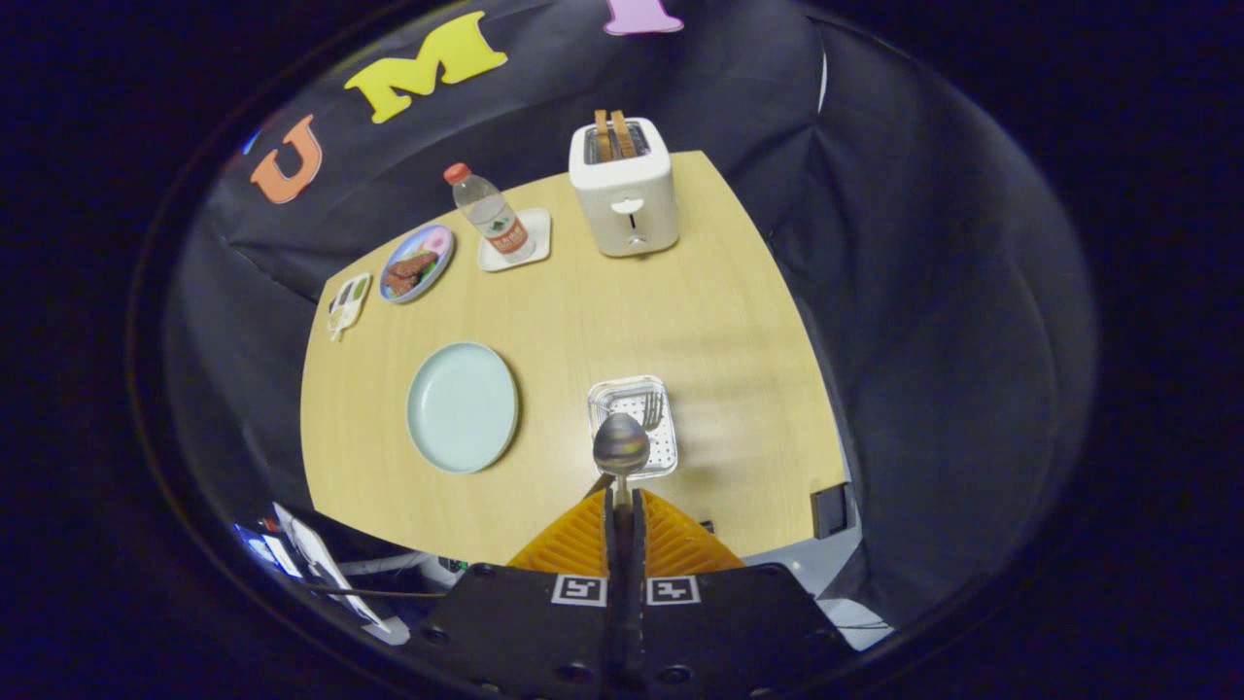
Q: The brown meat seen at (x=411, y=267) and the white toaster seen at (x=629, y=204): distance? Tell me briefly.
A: Looks like 46.4 cm.
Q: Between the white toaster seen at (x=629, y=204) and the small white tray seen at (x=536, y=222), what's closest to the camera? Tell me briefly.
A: The nearer one is the white toaster.
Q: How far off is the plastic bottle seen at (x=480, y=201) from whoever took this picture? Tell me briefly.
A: Somewhere near 33.1 cm.
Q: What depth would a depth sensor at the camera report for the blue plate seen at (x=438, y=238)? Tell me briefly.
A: Maybe 52.5 cm.
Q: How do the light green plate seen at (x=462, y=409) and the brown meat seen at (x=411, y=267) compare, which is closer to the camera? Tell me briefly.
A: I'd say the light green plate.
